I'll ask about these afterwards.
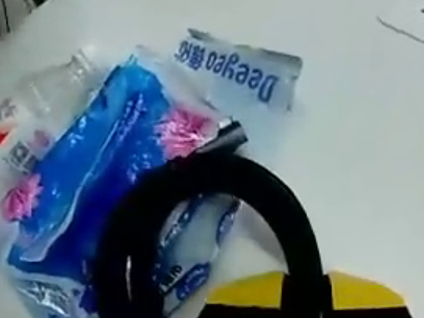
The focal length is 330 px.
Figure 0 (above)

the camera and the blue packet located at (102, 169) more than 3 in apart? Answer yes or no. yes
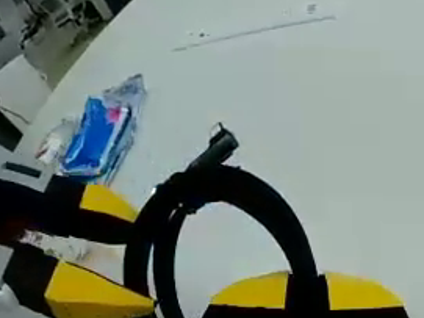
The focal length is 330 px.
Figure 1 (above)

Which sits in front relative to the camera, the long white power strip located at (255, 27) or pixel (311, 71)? Between the long white power strip located at (255, 27) and pixel (311, 71), the lens is nearest to pixel (311, 71).
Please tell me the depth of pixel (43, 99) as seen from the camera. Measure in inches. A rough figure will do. Measured from the camera, pixel (43, 99) is 83 in away.
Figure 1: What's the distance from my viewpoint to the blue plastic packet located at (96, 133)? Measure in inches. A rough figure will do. From the lens, the blue plastic packet located at (96, 133) is about 18 in away.
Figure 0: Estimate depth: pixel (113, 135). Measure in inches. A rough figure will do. The depth of pixel (113, 135) is 6 in.
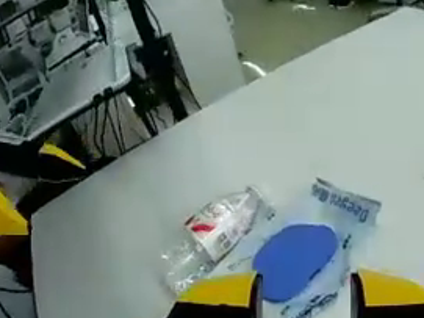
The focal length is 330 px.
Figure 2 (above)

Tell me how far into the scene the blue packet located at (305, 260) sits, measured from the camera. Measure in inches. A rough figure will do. The blue packet located at (305, 260) lies at roughly 13 in from the camera.
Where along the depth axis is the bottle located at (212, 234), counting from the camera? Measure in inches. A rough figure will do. Seen from the camera, the bottle located at (212, 234) lies at a depth of 15 in.
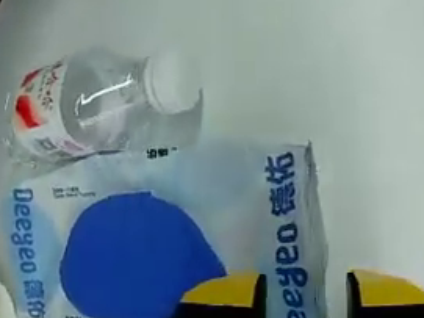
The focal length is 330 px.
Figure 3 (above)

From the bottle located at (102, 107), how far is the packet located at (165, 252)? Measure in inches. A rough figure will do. The segment joining the bottle located at (102, 107) and the packet located at (165, 252) has a length of 3 in.
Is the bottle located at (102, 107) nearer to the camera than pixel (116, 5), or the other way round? In this photo, of pixel (116, 5) and the bottle located at (102, 107), the one closer to the camera is the bottle located at (102, 107).
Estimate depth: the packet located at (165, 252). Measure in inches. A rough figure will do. The depth of the packet located at (165, 252) is 6 in.
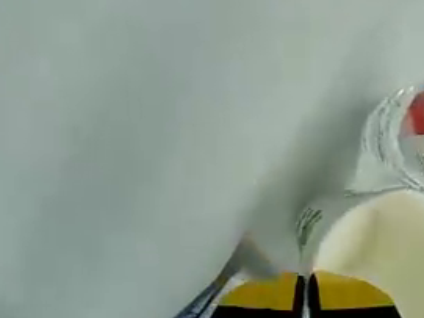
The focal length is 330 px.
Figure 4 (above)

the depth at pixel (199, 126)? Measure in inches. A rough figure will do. The z-distance from the camera to pixel (199, 126) is 8 in.
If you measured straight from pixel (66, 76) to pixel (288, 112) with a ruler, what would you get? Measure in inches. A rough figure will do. Measured in 3D, the distance from pixel (66, 76) to pixel (288, 112) is 6 in.
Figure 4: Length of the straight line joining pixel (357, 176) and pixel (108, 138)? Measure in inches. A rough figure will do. The real-world distance between pixel (357, 176) and pixel (108, 138) is approximately 6 in.
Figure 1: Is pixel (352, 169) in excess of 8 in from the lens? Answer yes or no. yes
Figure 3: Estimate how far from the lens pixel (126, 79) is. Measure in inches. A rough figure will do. The distance from the camera to pixel (126, 79) is 6 in.
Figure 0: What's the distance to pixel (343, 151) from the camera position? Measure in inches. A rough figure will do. Along the camera's viewing axis, pixel (343, 151) is 7 in out.
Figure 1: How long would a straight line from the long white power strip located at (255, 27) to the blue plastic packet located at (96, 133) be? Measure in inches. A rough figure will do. Straight-line distance, the long white power strip located at (255, 27) to the blue plastic packet located at (96, 133): 11 in.
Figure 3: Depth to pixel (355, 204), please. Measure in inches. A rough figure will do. The distance from the camera to pixel (355, 204) is 6 in.
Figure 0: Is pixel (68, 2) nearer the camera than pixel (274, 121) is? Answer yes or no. no
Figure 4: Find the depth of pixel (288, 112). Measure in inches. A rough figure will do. Pixel (288, 112) sits 7 in from the camera.
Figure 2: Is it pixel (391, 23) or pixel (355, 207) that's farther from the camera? In terms of distance to the camera, between pixel (391, 23) and pixel (355, 207) the larger belongs to pixel (391, 23).
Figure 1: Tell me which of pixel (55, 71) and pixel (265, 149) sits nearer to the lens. Between pixel (55, 71) and pixel (265, 149), the one closer to the camera is pixel (265, 149).
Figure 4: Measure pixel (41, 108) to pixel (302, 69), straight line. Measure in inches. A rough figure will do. Going straight from pixel (41, 108) to pixel (302, 69) covers 7 in.
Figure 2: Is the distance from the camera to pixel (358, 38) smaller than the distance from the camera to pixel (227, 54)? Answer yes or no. yes
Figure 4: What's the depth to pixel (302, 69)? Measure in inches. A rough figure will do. Seen from the camera, pixel (302, 69) lies at a depth of 7 in.
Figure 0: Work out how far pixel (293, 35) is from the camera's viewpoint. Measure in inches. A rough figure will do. Pixel (293, 35) lies at roughly 9 in from the camera.
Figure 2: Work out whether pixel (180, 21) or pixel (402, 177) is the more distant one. From the camera's viewpoint, the farther of pixel (180, 21) and pixel (402, 177) is pixel (180, 21).
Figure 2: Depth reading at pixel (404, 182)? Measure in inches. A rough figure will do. Relative to the camera, pixel (404, 182) sits at a depth of 15 in.
